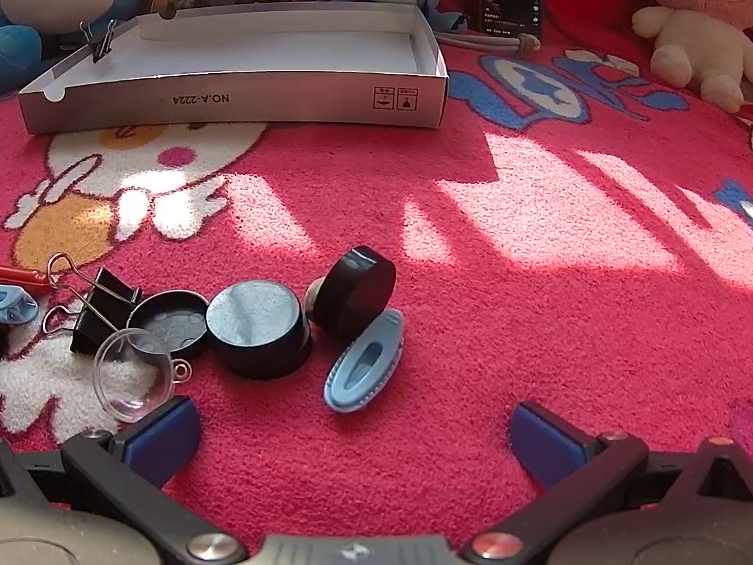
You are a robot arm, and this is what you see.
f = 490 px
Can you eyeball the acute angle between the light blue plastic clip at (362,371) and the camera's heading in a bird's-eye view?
about 33 degrees

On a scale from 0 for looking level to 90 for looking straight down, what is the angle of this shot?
about 45 degrees

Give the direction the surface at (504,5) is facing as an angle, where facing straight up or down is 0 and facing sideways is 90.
about 68 degrees

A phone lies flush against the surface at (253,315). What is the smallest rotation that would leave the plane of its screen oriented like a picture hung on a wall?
about 87 degrees

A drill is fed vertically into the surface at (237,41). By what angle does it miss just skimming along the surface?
about 88 degrees

